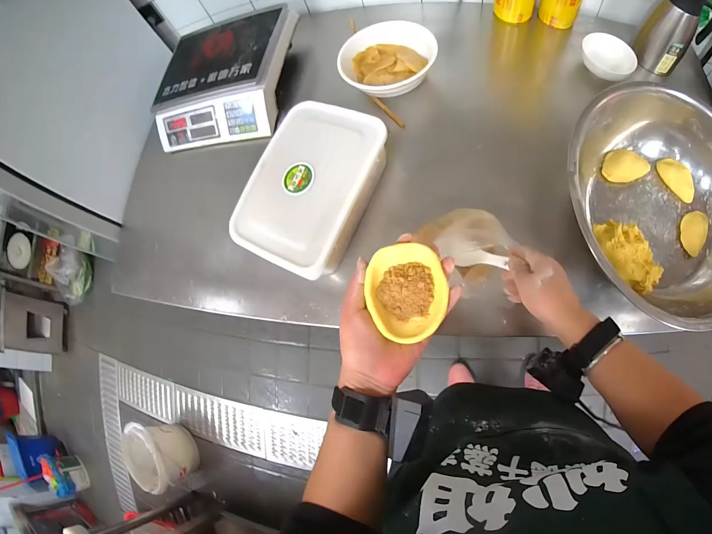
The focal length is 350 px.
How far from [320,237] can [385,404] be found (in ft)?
0.89

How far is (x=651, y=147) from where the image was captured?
0.38 metres

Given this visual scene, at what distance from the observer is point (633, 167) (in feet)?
1.47

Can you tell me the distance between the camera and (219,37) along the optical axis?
0.64 meters

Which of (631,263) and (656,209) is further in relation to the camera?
(656,209)

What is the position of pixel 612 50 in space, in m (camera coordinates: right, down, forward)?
(0.481, -0.444, 0.458)

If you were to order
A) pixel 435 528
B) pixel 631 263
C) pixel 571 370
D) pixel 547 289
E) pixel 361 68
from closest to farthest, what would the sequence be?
pixel 435 528 < pixel 571 370 < pixel 547 289 < pixel 631 263 < pixel 361 68

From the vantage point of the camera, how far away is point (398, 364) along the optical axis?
0.32 meters

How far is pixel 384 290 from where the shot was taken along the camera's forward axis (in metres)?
0.34

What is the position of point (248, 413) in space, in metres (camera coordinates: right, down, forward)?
(-0.520, 0.647, 1.448)

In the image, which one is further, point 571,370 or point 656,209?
point 656,209

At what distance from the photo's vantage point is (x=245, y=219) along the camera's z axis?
1.799 ft

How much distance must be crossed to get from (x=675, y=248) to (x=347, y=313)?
1.837ft

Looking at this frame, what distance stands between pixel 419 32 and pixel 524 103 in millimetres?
301

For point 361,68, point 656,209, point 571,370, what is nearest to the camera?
point 571,370

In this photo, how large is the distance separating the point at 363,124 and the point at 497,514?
52.7cm

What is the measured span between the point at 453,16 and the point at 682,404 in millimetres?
897

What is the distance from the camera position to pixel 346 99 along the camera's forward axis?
70.3 cm

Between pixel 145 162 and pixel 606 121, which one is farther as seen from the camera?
pixel 145 162

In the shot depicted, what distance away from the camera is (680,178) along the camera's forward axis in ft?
1.35

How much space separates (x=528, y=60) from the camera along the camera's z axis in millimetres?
645

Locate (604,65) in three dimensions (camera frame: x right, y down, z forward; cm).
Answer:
(46.1, -40.7, 47.6)

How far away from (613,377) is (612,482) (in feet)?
0.42
